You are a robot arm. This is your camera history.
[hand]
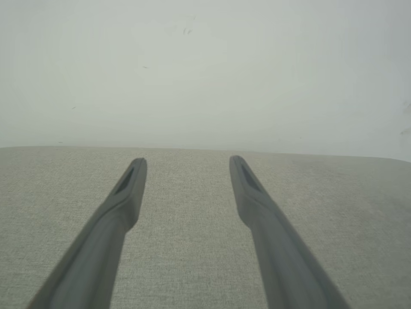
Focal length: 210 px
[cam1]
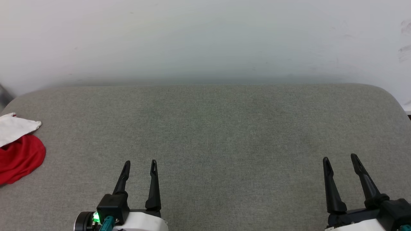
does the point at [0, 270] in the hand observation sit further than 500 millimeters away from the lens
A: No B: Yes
A
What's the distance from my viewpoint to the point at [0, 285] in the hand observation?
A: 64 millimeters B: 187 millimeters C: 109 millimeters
B
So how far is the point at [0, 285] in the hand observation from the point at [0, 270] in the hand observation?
18 millimeters
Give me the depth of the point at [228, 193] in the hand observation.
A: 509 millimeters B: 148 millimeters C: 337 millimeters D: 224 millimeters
C
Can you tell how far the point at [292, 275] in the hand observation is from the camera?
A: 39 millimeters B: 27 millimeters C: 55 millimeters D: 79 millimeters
C
